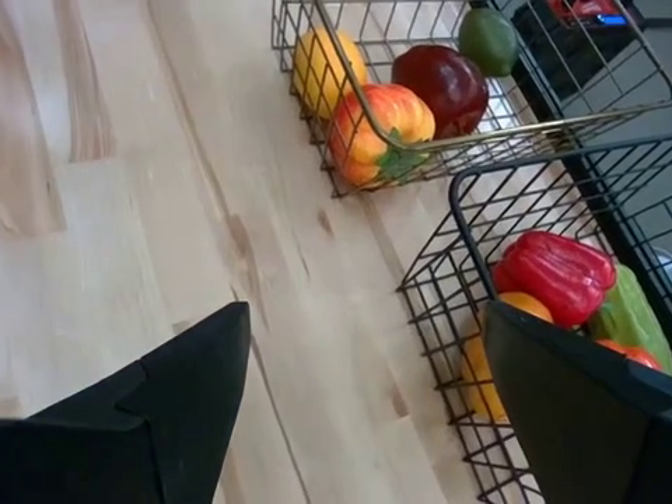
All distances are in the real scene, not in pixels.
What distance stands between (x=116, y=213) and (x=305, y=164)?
14.5 centimetres

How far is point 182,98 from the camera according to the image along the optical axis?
1.168ft

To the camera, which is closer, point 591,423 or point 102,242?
point 591,423

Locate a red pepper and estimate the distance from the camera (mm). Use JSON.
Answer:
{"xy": [560, 275], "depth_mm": 329}

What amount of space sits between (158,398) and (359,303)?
27.8 centimetres

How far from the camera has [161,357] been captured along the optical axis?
7.6cm

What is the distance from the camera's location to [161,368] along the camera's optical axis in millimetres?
72

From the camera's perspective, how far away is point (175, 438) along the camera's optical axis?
2.63 inches

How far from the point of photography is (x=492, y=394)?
0.959ft

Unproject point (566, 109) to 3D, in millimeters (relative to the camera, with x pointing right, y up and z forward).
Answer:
(241, 149, 474)

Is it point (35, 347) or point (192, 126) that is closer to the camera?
point (35, 347)

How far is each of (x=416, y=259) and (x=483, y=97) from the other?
14.7cm

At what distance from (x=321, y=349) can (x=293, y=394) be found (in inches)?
1.40

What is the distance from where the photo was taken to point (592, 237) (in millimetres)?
439

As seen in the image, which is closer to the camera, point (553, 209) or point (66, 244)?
point (66, 244)

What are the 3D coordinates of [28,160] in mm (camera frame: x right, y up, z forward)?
(-205, 61, 302)

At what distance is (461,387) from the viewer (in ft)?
1.093

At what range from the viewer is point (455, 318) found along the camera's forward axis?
14.05 inches
